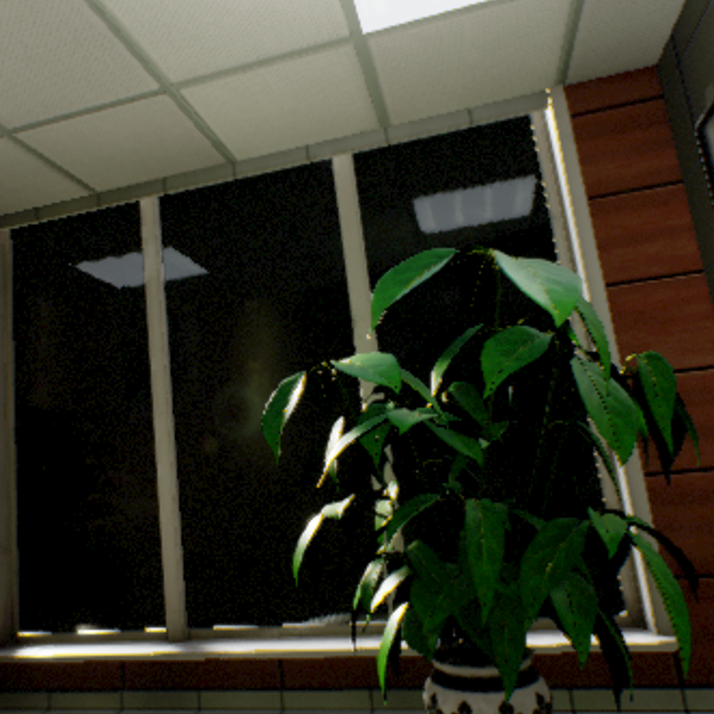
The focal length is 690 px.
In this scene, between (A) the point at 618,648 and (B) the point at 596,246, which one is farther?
(B) the point at 596,246

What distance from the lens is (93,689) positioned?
4130 millimetres

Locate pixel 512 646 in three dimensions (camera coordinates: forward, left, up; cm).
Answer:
(294, -59, -114)

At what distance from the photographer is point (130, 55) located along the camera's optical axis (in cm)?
309

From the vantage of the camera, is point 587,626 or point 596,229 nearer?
point 587,626

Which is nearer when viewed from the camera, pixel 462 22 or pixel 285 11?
pixel 285 11

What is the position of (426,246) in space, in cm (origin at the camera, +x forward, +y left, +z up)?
(431, -39, 69)

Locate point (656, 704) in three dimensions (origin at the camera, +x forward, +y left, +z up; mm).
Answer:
(3658, -1400, -1658)

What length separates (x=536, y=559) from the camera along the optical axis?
2.88 meters

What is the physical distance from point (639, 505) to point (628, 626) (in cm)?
65

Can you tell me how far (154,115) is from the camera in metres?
3.65

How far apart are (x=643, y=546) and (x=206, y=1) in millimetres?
2875

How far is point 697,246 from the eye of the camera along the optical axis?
3890 millimetres

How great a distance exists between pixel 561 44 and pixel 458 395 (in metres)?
1.88

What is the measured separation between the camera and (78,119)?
356 cm

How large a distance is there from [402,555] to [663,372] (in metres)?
1.43

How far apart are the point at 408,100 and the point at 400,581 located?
102 inches

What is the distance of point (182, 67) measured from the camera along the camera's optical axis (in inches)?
128

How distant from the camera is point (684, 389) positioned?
383 centimetres

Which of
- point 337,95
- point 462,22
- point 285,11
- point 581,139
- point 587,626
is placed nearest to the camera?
point 587,626

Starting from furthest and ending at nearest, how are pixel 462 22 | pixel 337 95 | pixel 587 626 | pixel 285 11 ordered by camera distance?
pixel 337 95, pixel 462 22, pixel 285 11, pixel 587 626

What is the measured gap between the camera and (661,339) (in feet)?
12.7

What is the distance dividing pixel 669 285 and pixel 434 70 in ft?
5.52
